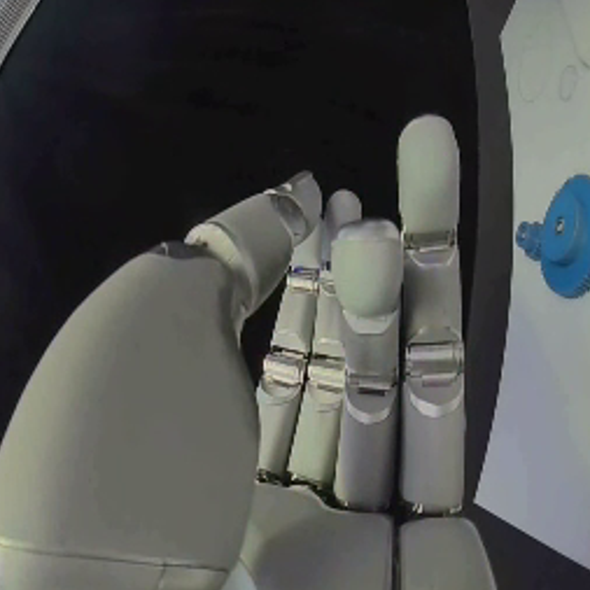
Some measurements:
Q1. Please compare the point at column 115, row 57 and the point at column 437, row 75 and say which is nearer to the camera. Tell me briefly.
A1. The point at column 437, row 75, I think.

Q2. Please compare the point at column 10, row 343 and the point at column 80, row 108 and say which is nearer to the camera. Tell me briefly.
A2. The point at column 10, row 343, I think.

Q3. Please compare the point at column 215, row 43 and the point at column 353, row 166 and say which is nearer to the camera. Tell me briefly.
A3. The point at column 353, row 166, I think.

Q4. Along the viewing direction, how far away is the point at column 376, row 33? Tell me briefly.
A4. Looks like 74 cm.

Q5. How distant is the point at column 115, row 57 from the point at column 376, row 33? Answer in a sentence.
A5. It comes to 79 cm.

